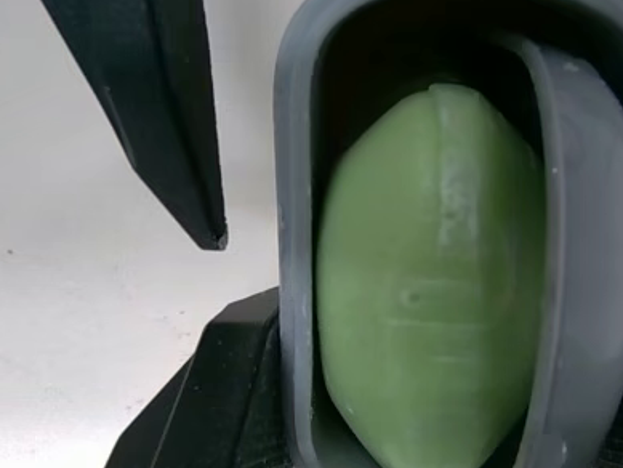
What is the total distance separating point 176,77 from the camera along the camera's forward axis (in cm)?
6.9

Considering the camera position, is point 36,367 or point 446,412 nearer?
point 446,412

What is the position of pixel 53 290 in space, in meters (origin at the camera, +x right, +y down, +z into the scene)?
(-0.053, 0.012, 0.135)

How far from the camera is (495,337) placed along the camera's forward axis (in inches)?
2.35

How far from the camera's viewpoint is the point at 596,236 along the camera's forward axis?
0.192 ft

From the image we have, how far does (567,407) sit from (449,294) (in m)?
0.017

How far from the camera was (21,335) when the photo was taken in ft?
0.448

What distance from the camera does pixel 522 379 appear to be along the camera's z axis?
62 millimetres

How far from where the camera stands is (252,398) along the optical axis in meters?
0.064

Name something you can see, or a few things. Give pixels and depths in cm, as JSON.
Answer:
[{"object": "green soap", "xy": [415, 287], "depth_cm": 6.0}, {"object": "grey lid", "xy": [585, 257], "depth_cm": 5.7}]

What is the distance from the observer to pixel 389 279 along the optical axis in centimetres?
6.1

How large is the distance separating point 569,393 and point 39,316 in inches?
4.43

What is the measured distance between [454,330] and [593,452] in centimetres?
2.2

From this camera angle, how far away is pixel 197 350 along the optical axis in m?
0.072

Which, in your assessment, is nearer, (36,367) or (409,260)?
(409,260)

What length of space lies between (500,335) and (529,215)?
0.040ft

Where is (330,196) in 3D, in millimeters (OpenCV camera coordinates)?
(2, -4, 68)
